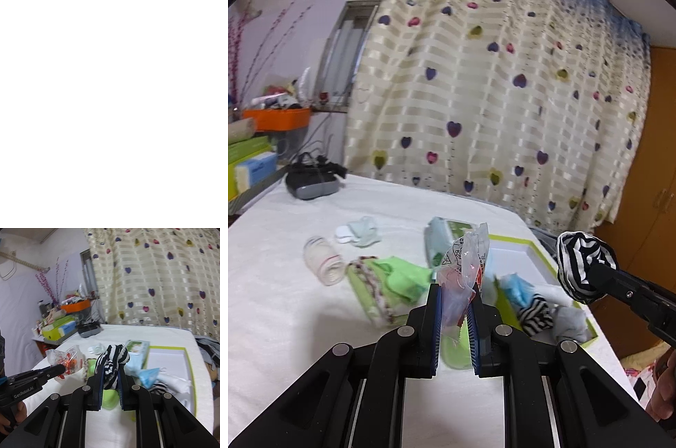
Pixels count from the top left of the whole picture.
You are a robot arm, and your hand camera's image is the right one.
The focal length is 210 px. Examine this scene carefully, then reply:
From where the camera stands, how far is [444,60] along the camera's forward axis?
0.598 meters

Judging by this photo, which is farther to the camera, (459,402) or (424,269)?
(424,269)

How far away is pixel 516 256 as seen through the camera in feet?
1.503

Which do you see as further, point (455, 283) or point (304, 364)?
point (304, 364)

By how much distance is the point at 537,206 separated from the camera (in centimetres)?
99.1

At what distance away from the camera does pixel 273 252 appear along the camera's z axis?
256mm

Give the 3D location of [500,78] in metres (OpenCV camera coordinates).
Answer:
(0.177, -0.541, 0.641)

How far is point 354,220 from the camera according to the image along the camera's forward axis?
1.335ft

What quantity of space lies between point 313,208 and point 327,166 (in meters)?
0.132

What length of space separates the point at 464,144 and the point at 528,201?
438mm

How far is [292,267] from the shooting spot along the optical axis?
0.250 metres

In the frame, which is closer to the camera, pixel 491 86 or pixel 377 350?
pixel 377 350

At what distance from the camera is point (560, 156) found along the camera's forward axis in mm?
849

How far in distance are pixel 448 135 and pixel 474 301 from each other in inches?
30.71

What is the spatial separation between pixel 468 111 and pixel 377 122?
0.328 m

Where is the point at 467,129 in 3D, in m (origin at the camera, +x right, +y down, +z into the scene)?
(0.058, -0.349, 0.731)

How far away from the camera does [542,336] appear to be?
272 millimetres
